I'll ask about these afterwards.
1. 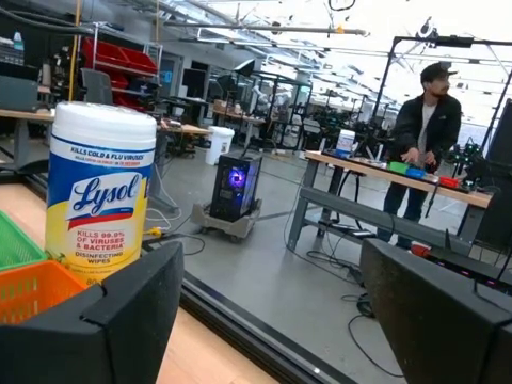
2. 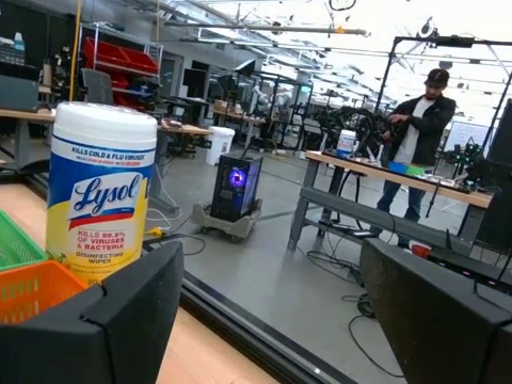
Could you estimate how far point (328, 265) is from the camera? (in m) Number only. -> 2.68
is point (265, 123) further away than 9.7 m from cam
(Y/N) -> N
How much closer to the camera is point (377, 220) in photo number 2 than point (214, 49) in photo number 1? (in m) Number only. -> 2.82
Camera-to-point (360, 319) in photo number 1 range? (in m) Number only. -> 2.06
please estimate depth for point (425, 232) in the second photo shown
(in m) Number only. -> 2.21
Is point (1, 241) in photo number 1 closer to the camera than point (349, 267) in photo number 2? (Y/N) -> Y
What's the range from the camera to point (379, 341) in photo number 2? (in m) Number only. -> 1.90
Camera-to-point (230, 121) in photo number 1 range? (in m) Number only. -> 5.16
